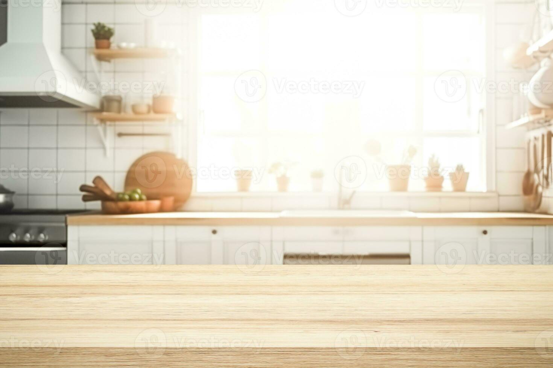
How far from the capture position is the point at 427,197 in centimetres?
288

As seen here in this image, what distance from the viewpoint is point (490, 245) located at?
222 cm

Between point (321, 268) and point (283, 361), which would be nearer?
point (283, 361)

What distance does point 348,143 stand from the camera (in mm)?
3000

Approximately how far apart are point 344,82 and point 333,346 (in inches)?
107

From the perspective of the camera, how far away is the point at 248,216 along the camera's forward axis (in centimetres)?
229

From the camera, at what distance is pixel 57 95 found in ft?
7.64

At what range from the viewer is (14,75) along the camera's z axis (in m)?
2.39

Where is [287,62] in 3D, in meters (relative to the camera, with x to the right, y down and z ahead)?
(0.08, -0.90, 3.05)

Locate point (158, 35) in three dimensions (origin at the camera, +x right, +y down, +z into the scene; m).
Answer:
(-0.84, -1.06, 2.95)

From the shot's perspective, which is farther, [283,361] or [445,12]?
[445,12]

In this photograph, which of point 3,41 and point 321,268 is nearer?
point 321,268

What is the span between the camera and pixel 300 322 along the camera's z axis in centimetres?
51

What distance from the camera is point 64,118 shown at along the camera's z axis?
2.94 meters

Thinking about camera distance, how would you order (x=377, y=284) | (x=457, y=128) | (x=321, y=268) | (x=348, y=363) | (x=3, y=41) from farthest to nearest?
(x=457, y=128)
(x=3, y=41)
(x=321, y=268)
(x=377, y=284)
(x=348, y=363)

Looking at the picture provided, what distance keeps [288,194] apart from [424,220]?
1.00m

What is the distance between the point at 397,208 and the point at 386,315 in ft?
8.00

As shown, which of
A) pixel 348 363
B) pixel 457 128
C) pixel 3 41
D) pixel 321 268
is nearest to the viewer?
pixel 348 363

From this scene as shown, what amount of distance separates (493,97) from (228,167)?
1929 mm

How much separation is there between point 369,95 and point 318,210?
3.06ft

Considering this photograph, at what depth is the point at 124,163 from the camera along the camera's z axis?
2941mm

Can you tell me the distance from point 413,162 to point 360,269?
2.28 meters

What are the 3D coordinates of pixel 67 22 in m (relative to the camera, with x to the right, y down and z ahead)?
(-1.48, -1.15, 2.94)
